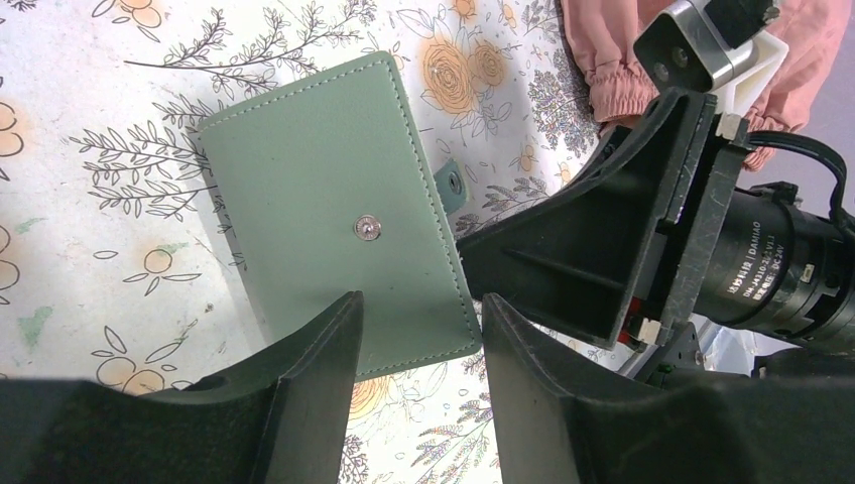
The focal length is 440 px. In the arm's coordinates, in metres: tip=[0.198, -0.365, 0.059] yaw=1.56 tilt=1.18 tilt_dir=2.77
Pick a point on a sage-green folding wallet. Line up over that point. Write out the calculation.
Sage-green folding wallet: pixel (313, 148)
Spot straight below the gripper: (423, 301)
Error right in the image ≈ -0.038 m
Error up in the image ≈ 0.050 m
Image right, in the arm's axes = (cos(yaw), sin(yaw)) = (cos(1.56), sin(1.56)) = (0.011, 1.000)
Image up, in the arm's axes = (-sin(yaw), cos(yaw)) = (-1.000, 0.011)
Move = error right · image right + error up · image up = -0.038 · (0.011, 1.000) + 0.050 · (-1.000, 0.011) = (-0.050, -0.037) m
Target = tip + move = (0.198, -0.365) + (-0.050, -0.037) = (0.148, -0.402) m
Distance to move = √((-0.050)² + (-0.037)²) = 0.062 m
Lined up before the move (within 0.02 m)? 0.062 ≥ 0.02, so no
